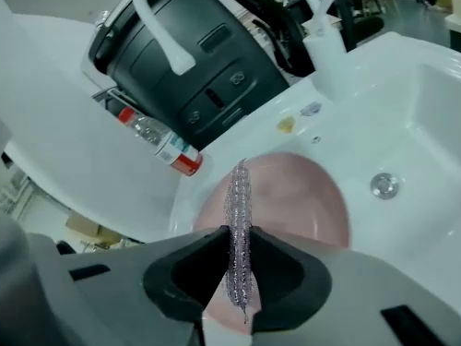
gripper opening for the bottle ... 46 mm
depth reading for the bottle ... 284 mm
